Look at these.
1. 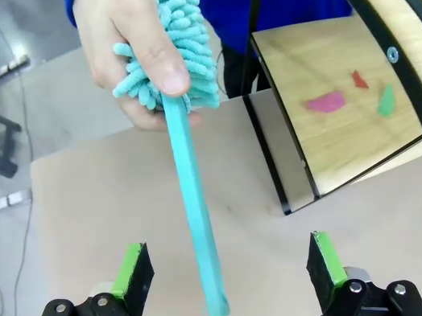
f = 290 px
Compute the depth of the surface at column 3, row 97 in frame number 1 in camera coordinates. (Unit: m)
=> 1.620 metres
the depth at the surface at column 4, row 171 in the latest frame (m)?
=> 1.356 metres
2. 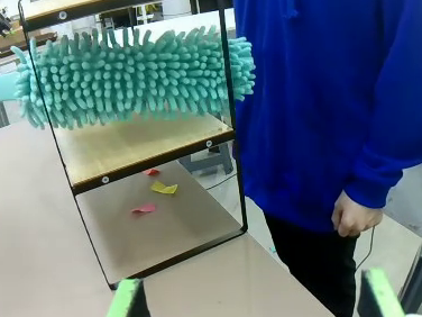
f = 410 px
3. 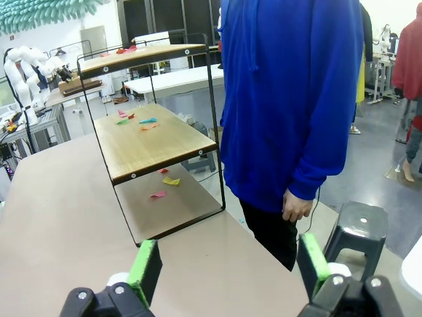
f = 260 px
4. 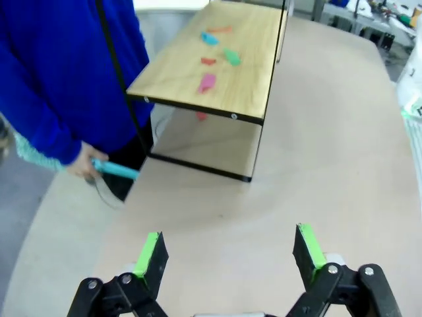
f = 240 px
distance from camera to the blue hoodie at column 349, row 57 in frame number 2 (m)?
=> 0.541 metres
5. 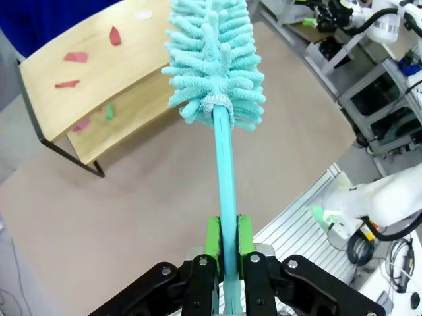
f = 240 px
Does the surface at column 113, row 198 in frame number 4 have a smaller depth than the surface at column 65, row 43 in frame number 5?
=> No
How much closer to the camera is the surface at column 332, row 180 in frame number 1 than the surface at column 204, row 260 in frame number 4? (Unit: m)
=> 0.087 metres
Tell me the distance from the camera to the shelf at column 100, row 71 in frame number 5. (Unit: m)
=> 0.345 metres
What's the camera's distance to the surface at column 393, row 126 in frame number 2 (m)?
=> 0.528 metres
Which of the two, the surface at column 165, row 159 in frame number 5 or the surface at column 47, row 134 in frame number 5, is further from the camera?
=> The surface at column 165, row 159 in frame number 5
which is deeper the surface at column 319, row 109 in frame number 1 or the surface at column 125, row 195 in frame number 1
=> The surface at column 125, row 195 in frame number 1
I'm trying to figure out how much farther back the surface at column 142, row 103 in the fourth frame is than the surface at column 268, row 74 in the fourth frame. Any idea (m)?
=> 0.313 metres
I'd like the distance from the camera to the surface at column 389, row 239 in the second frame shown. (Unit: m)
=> 1.618 metres
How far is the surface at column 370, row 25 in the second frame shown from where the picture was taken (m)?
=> 0.508 metres
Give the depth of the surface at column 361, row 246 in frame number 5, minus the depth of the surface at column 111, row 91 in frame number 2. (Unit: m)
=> 0.418 metres
